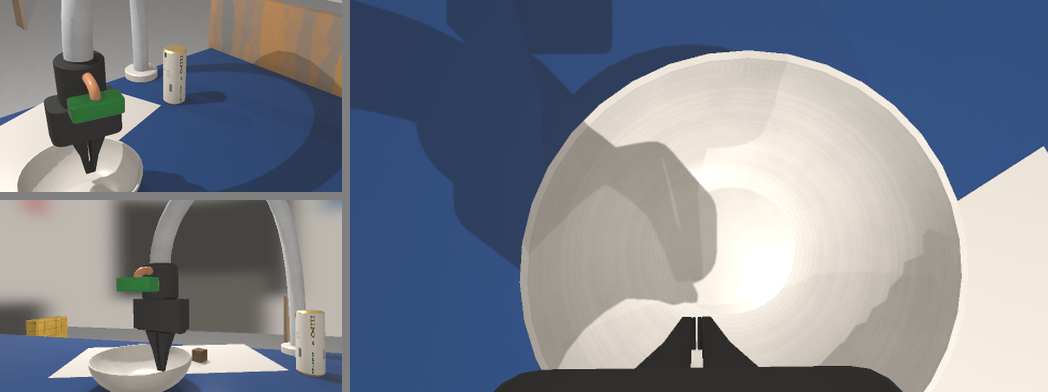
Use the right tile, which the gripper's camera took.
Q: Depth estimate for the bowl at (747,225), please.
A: 17.1 cm
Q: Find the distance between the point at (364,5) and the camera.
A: 16.6 cm
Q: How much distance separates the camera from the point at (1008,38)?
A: 17.6 cm
